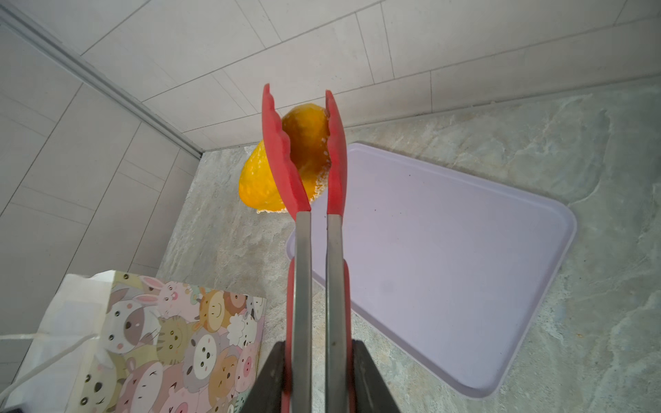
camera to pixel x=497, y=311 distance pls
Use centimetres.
30.4 cm
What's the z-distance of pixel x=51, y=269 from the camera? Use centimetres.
53.8 cm
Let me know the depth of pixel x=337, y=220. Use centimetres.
10.1 cm
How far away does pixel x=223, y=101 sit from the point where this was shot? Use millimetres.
579 mm
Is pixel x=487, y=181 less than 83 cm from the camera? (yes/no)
Yes
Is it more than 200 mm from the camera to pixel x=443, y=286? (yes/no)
Yes
